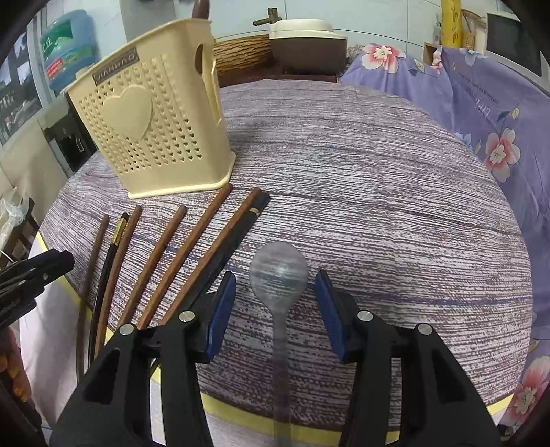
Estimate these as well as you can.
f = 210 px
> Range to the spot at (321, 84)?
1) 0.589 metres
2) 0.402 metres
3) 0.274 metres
2
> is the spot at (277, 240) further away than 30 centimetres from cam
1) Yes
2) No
2
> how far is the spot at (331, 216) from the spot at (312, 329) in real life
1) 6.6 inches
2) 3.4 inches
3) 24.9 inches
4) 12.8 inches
2
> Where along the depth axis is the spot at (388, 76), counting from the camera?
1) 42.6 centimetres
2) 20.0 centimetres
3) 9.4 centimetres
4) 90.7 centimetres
1
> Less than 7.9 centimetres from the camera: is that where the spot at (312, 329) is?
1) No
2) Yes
1
